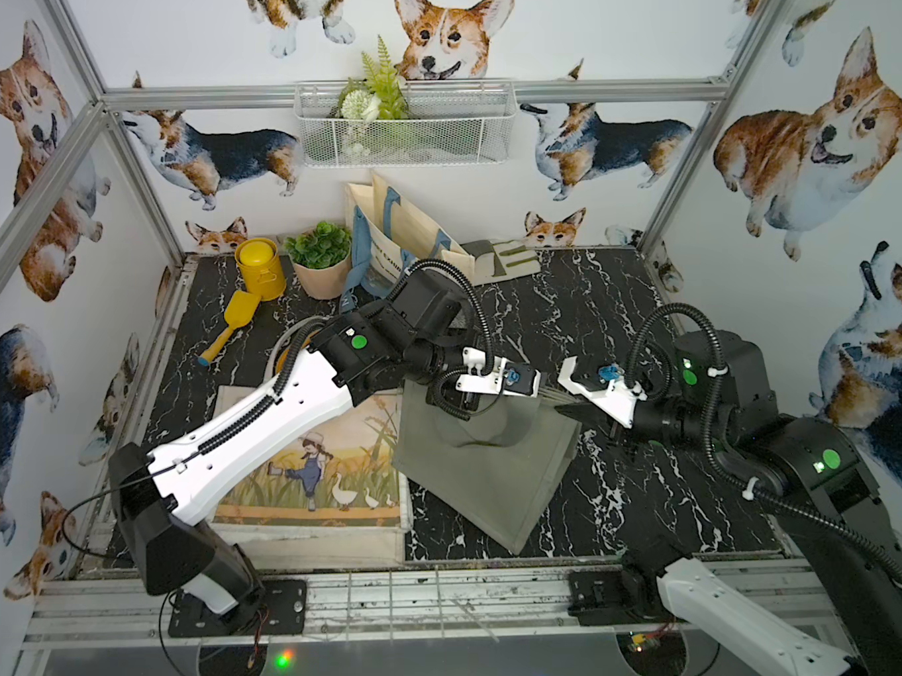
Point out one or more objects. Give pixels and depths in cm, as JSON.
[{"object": "white Monet canvas bag", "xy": [383, 543], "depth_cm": 79.8}, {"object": "pink flower pot", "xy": [325, 283], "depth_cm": 109.1}, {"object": "green succulent plant", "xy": [326, 245], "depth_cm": 105.0}]
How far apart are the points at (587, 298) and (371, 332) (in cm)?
80.1
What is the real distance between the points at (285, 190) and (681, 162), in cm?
88.4
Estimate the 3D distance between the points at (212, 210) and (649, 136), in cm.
98.9
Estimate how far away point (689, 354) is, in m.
0.473
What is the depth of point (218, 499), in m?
0.443
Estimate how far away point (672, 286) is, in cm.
119.4
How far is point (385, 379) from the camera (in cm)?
49.2
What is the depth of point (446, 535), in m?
0.822
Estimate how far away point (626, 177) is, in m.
1.124
